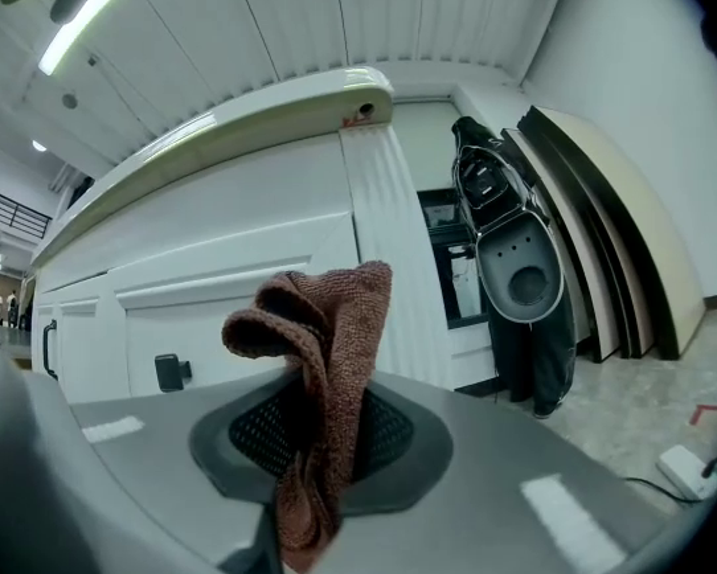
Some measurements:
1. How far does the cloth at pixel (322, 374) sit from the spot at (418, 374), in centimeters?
6.8
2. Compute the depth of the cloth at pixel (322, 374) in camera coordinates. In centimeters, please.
9.0
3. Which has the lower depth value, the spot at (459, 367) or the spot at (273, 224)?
spot at (273, 224)
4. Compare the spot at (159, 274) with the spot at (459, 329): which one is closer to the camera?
spot at (159, 274)
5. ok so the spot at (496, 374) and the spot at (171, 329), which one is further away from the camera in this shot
spot at (496, 374)
